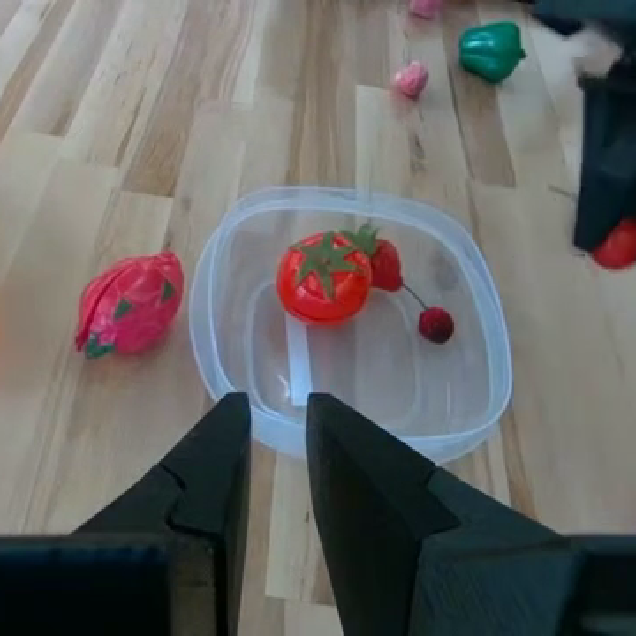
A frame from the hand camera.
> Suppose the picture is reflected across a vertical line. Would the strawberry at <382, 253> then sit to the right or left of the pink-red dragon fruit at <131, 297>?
Left.
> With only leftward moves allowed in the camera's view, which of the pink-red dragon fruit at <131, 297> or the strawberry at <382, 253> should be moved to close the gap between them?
The strawberry.
